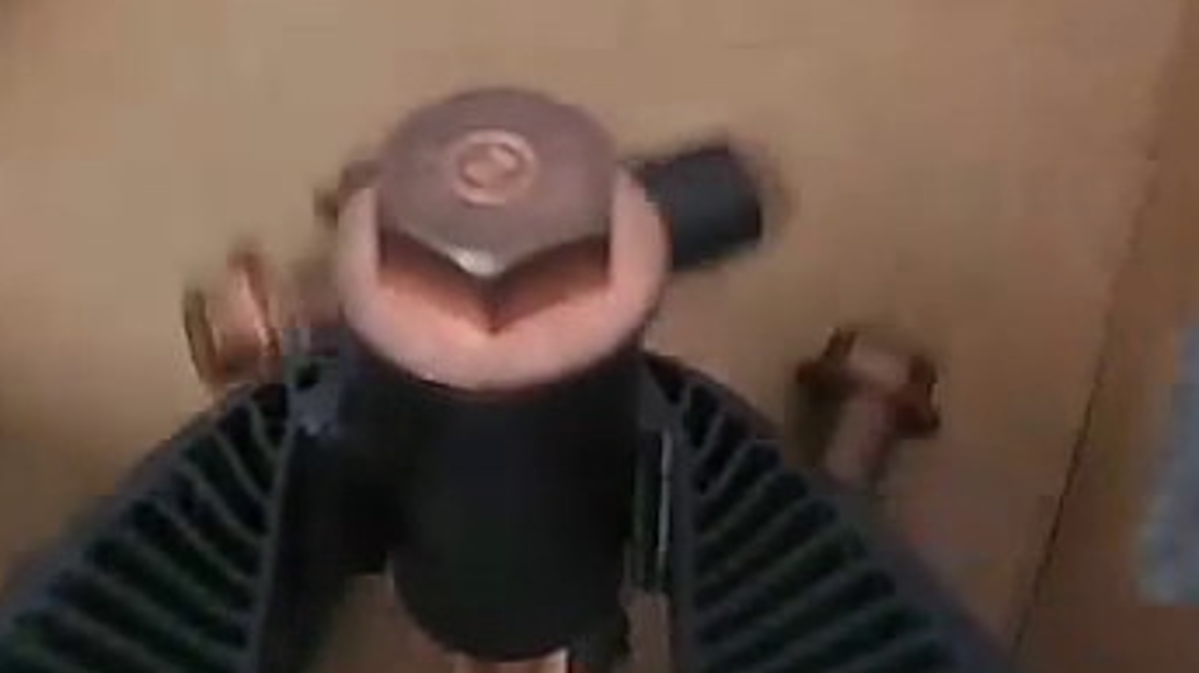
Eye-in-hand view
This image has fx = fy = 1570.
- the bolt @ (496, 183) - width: 1.5 centimeters
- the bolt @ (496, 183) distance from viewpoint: 10.4 centimeters
